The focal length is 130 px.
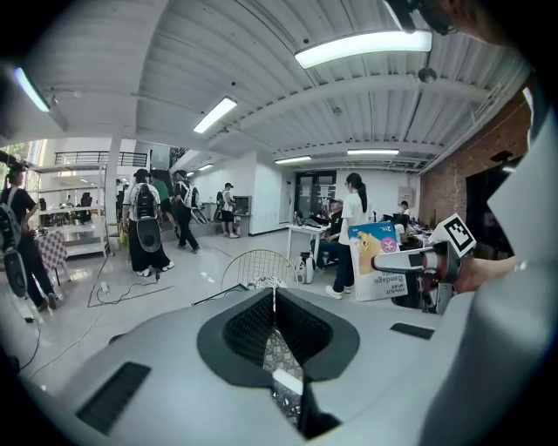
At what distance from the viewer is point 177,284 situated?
4.634 ft

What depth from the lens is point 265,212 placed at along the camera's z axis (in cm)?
440.9

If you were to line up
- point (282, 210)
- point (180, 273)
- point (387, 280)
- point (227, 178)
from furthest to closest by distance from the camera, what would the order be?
1. point (282, 210)
2. point (227, 178)
3. point (180, 273)
4. point (387, 280)

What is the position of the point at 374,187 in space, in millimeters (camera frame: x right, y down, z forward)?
(3313, -1187, 3739)

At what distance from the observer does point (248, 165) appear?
3.884 meters

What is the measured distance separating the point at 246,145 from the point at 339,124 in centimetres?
257.2

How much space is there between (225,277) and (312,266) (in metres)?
1.254

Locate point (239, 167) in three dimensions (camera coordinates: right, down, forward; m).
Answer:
(-1.210, -1.838, 4.088)

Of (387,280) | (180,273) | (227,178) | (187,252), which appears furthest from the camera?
(227,178)

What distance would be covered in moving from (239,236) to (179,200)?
2015mm

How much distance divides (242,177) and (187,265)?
307.0cm

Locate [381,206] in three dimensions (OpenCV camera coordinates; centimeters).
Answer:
(352.8, -53.8, 369.2)

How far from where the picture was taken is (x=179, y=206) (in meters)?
2.214

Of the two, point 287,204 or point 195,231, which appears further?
point 287,204

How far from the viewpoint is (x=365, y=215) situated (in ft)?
4.105

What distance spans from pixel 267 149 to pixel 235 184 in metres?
1.531

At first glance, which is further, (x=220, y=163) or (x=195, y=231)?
(x=220, y=163)

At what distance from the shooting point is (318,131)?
8.379 feet

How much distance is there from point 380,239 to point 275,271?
6.702ft

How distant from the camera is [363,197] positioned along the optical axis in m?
1.218

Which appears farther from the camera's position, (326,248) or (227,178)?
(227,178)

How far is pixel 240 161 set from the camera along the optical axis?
4047mm

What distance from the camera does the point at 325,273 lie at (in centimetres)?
198.8
